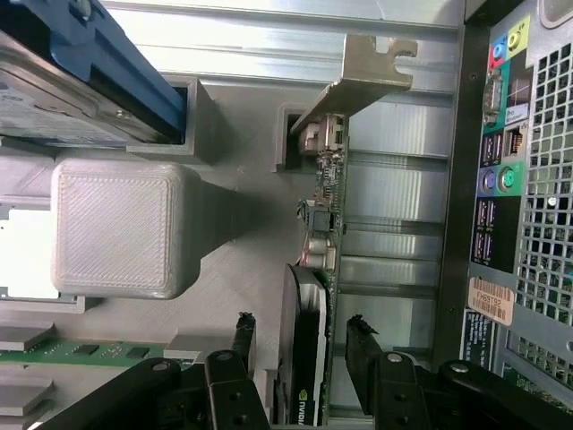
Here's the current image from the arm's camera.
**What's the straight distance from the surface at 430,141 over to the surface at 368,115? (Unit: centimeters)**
approx 4.2 centimeters

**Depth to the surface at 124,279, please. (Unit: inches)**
Roughly 2.8 inches from the viewpoint.

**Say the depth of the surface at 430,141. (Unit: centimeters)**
The depth is 21.6 centimeters.

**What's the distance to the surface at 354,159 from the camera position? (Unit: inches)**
I'd estimate 8.5 inches.

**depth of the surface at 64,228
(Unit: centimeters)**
Roughly 7.0 centimeters from the viewpoint.

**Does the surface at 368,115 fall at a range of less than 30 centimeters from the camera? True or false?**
true

